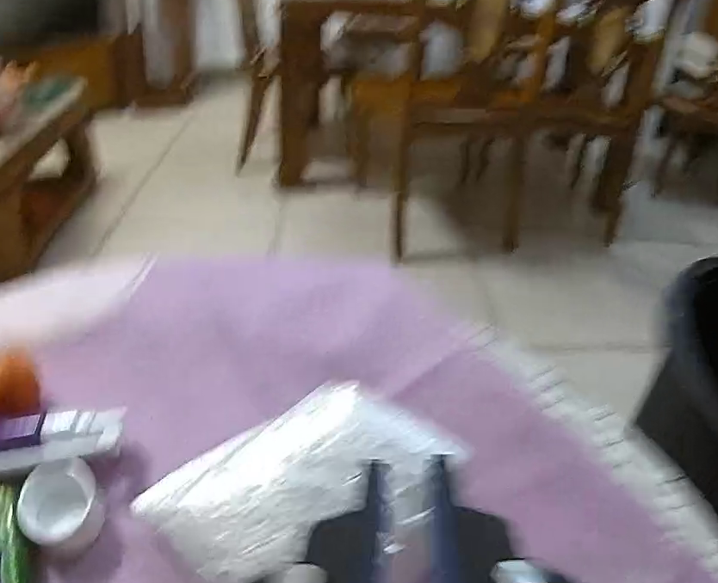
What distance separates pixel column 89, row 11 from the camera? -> approx. 2.53 meters
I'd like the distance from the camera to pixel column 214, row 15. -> approx. 2.95 meters
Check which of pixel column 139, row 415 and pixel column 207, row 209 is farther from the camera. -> pixel column 207, row 209
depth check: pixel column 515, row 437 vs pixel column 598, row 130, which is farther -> pixel column 598, row 130
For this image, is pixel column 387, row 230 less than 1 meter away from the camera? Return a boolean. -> false
